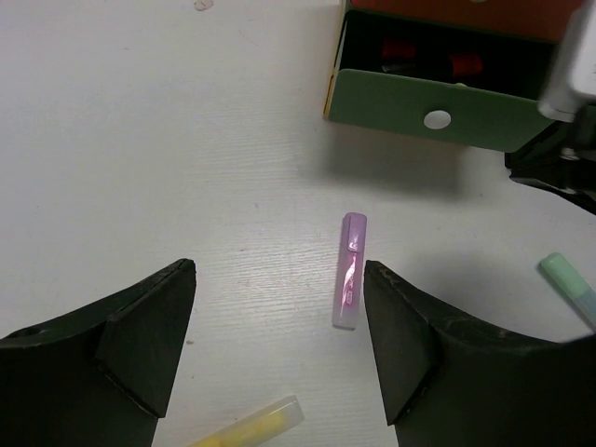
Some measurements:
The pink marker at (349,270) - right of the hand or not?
yep
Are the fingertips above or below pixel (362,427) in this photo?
above
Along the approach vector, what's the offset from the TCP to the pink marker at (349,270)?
roughly 116mm
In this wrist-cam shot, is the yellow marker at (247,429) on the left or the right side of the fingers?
left
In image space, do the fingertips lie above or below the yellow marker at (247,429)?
above
